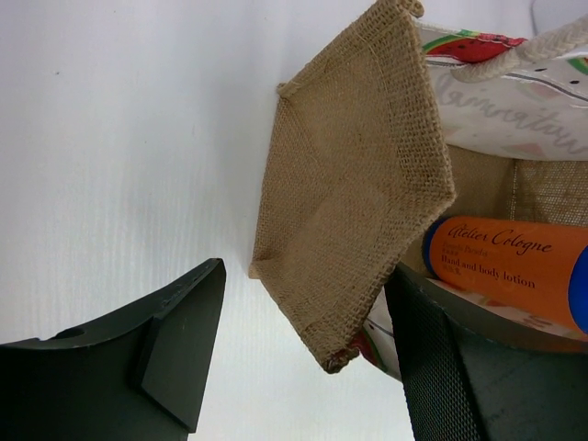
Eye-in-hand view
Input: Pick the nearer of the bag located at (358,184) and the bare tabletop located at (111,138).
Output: The bag sits closer.
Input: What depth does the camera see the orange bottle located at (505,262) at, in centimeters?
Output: Looks like 21.5 centimeters.
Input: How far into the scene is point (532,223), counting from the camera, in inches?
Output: 8.8 inches or so.
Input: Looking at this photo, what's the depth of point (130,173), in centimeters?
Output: Estimated at 22.5 centimeters.
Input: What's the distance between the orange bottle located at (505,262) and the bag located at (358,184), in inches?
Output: The distance is about 4.9 inches.
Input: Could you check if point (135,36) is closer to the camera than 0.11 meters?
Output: no
